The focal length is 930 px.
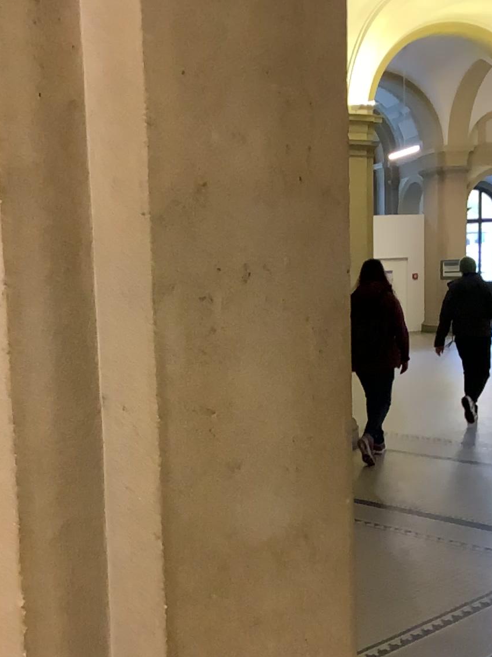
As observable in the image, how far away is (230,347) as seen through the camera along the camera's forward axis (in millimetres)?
1771

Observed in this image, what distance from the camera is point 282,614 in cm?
187

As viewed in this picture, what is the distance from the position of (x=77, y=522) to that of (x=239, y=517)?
1.03 ft

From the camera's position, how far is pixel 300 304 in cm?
187

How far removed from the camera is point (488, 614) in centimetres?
424

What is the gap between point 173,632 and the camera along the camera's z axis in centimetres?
169

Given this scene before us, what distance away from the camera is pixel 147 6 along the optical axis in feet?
5.27

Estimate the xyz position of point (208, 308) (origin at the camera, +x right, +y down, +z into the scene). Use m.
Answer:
(-0.07, -0.04, 1.73)

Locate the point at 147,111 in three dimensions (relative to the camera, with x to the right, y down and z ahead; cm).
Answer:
(-17, -37, 162)

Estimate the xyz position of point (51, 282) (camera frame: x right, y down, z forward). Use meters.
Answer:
(-0.35, -0.08, 1.68)

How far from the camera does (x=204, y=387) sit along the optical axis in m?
1.73

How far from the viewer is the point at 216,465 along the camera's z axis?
1756 millimetres

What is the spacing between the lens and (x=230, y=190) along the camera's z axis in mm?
1758
